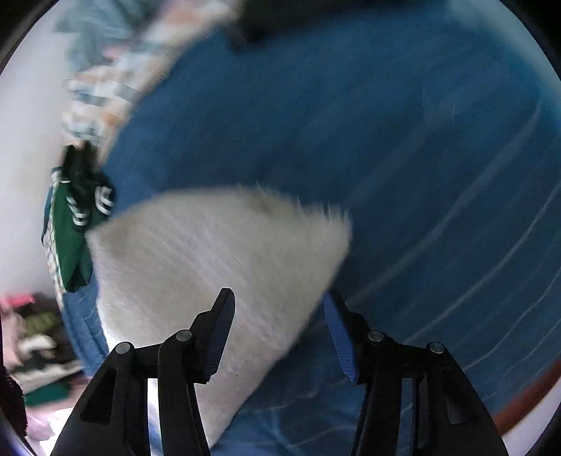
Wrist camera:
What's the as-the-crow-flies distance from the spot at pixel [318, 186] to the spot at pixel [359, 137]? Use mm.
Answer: 90 mm
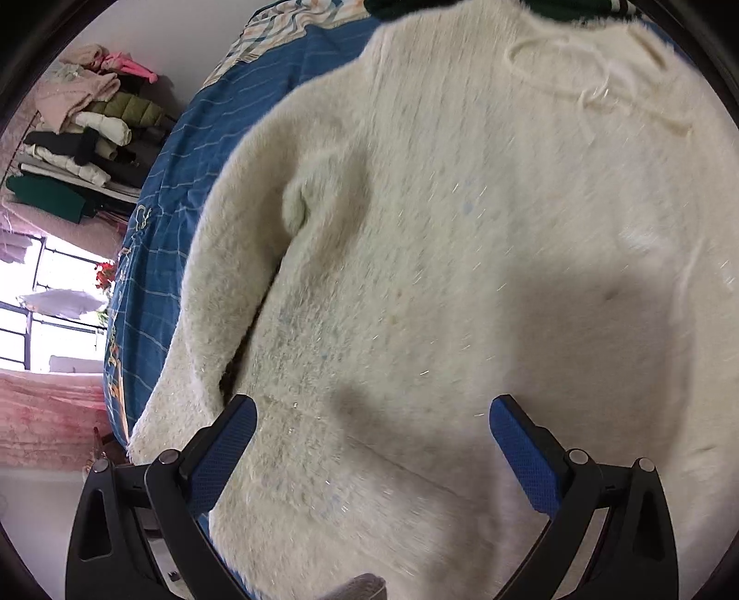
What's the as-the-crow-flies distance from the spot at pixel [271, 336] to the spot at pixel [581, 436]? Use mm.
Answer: 194 mm
